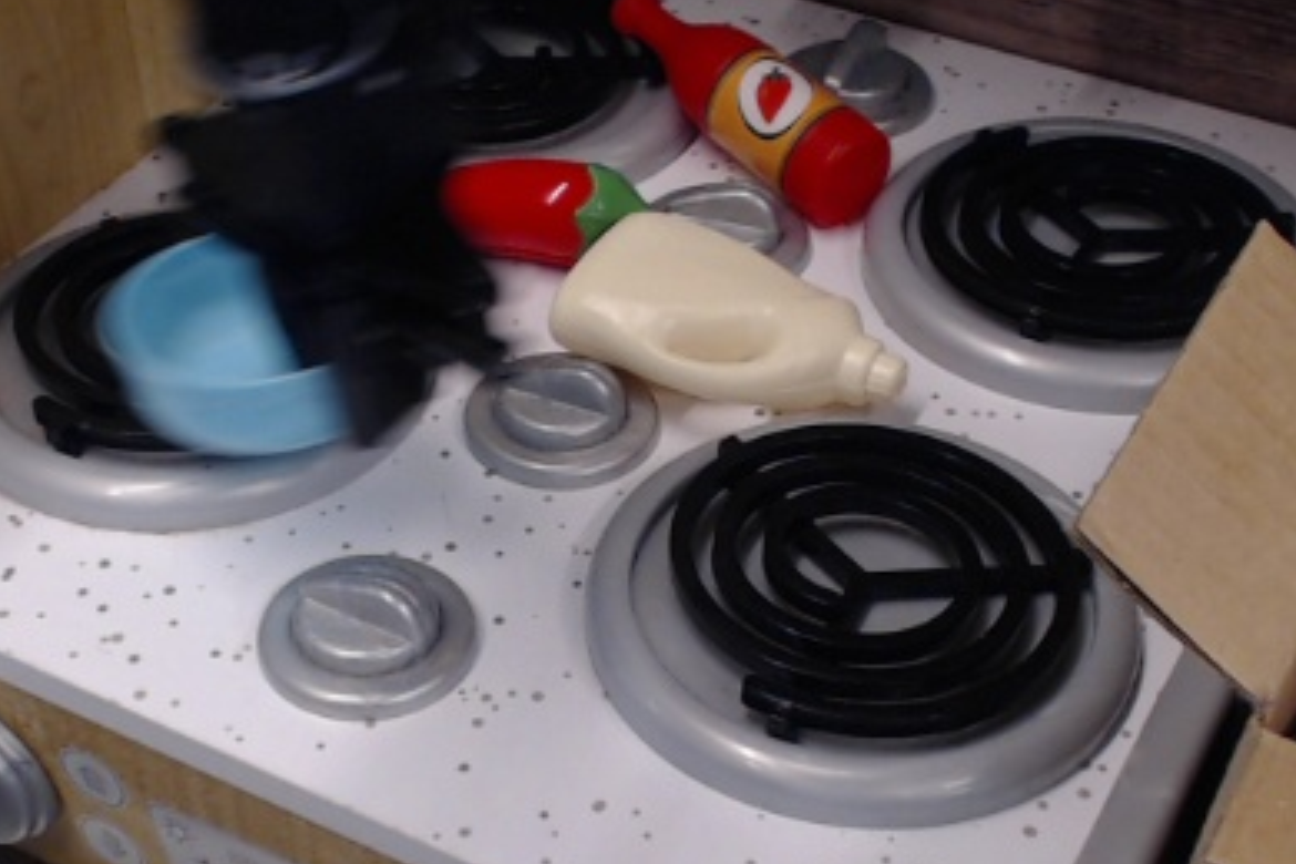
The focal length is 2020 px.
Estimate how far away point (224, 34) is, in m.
0.402
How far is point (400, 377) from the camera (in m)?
0.483
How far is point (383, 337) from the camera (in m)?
0.454
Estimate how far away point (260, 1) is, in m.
0.394
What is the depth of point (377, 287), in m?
0.448
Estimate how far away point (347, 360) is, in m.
0.461
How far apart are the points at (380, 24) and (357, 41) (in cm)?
0.7
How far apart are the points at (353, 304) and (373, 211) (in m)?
0.021
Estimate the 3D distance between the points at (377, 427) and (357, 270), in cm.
4.4
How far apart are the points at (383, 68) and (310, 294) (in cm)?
6.9
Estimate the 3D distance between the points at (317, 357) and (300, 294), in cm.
2.1
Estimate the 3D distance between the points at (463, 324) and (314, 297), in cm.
4.9
